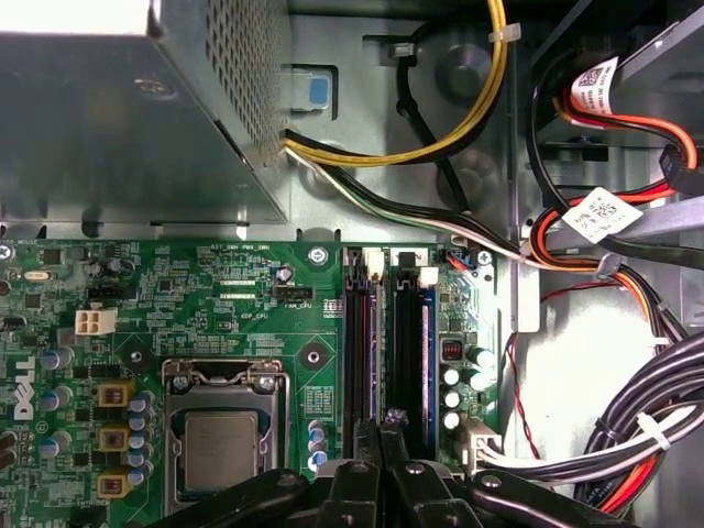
Would you say the spot at pixel 382,359 sits under 5 in away from the camera?
No.

Would you say the spot at pixel 278,285 sits under 20 in away from the camera?
Yes.

Would you say the spot at pixel 297,488 sits under 2 in away from the camera?
No.

Would you say the spot at pixel 538,320 sits under 20 in away from the camera?
Yes.

Would you say the spot at pixel 618,415 sits under 10 in away from the camera?
Yes.

Would you say the spot at pixel 554,196 sits under 4.1 in away from the camera?
No.

